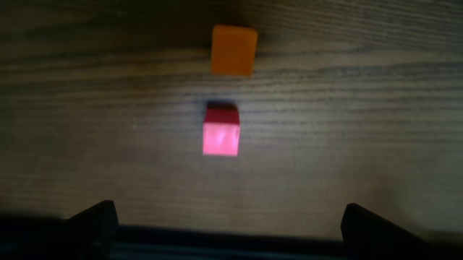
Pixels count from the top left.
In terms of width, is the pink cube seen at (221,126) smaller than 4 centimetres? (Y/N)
Y
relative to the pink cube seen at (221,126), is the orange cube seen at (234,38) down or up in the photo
up
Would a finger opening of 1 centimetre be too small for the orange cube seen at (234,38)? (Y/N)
Y
